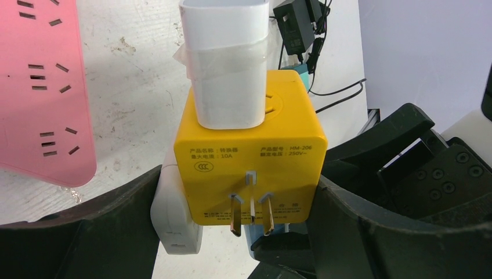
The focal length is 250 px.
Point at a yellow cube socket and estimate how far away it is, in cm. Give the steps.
Pixel: (250, 168)
Endpoints: (180, 174), (325, 138)
Apparent size = √((325 - 180)² + (174 - 138)²) = 149 px
True size ≈ 5.9 cm
Distance = focal length × true size / apparent size = 250 × 5.9 / 149 = 9.9 cm
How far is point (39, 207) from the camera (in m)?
0.187
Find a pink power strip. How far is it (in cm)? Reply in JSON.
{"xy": [46, 140], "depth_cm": 15.9}
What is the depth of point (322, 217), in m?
0.109
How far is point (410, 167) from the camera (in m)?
0.165
